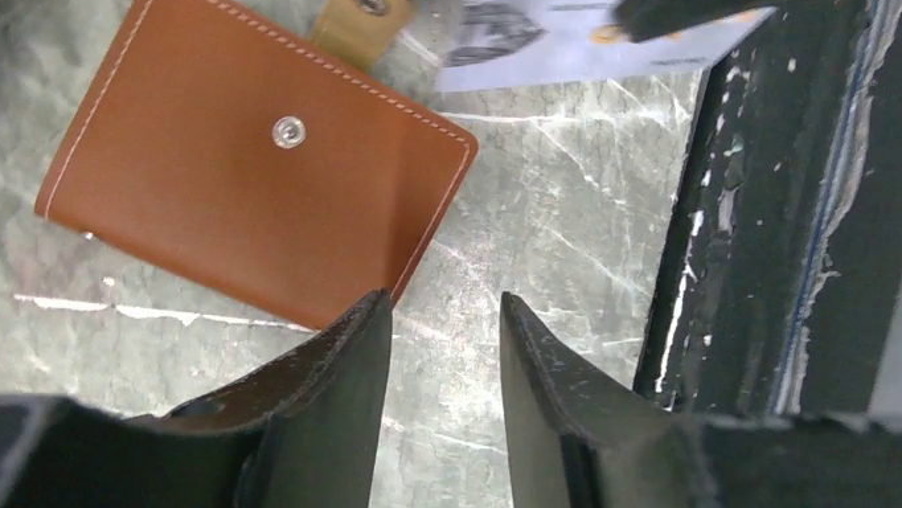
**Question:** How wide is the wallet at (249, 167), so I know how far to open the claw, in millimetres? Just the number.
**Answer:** 104

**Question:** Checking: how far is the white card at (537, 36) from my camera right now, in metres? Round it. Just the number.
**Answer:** 0.13

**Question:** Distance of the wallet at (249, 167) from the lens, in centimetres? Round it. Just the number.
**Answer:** 17

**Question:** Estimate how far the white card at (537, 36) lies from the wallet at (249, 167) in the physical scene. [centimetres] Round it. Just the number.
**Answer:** 9

